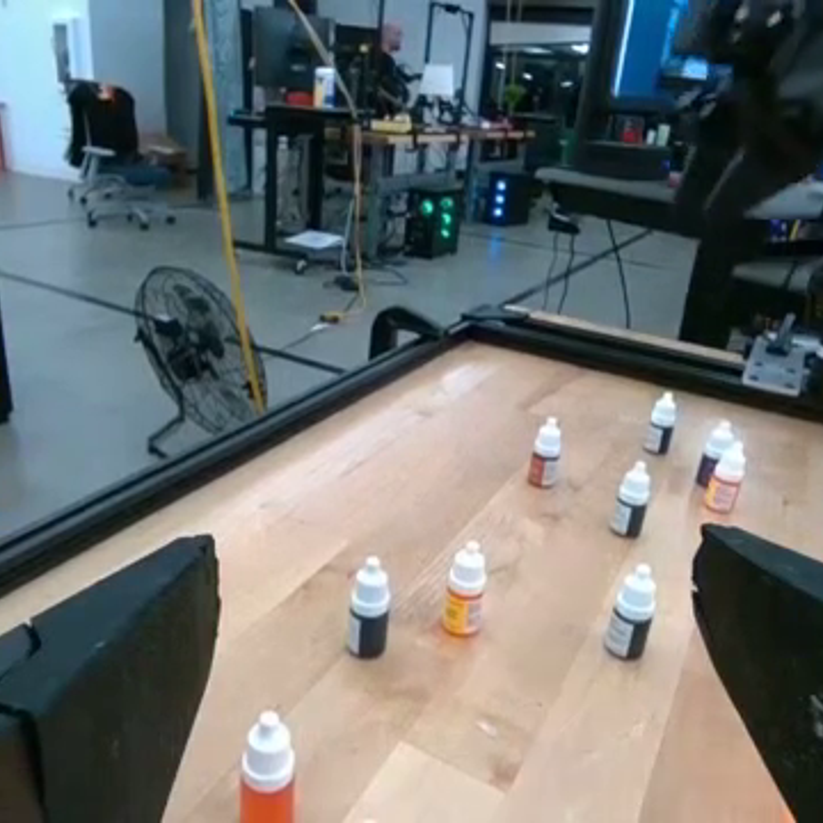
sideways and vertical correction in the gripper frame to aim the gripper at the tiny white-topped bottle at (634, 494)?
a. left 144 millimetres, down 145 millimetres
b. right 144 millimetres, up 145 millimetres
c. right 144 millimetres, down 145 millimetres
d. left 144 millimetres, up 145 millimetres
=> c
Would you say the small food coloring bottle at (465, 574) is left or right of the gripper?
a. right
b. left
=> a
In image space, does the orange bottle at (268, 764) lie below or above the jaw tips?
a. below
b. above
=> a
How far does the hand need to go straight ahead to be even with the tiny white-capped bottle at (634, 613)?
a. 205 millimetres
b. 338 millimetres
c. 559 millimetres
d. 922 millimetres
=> a
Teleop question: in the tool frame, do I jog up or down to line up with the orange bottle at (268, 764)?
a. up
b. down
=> b
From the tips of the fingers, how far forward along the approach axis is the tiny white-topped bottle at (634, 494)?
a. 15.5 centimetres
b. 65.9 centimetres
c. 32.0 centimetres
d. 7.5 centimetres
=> c
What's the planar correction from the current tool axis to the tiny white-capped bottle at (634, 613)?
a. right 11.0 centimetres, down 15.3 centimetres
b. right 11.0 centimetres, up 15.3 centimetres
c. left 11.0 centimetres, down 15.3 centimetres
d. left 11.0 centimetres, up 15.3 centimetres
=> a
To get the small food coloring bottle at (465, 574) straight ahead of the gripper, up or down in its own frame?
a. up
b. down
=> b
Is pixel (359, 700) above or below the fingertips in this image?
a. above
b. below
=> b
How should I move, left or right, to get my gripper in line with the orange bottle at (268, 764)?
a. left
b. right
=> a
